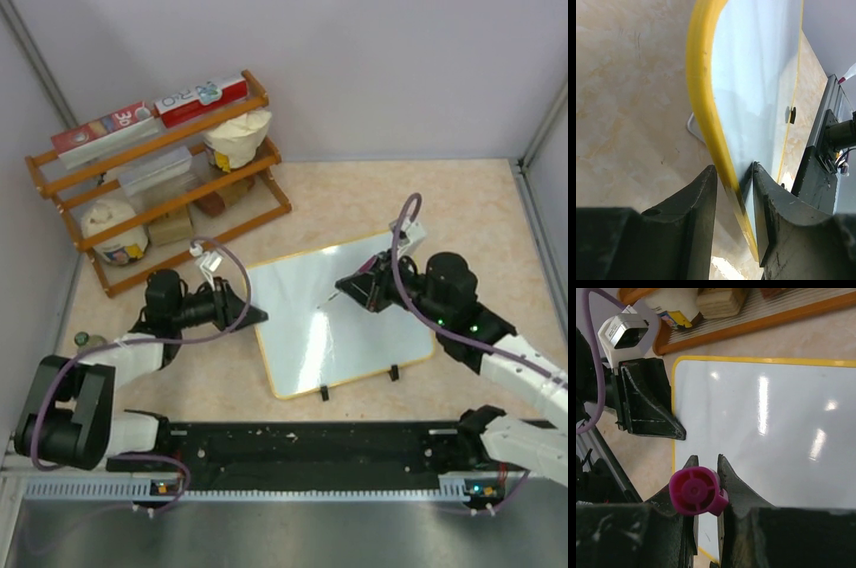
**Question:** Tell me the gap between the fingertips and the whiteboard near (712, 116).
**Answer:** 8.4 cm

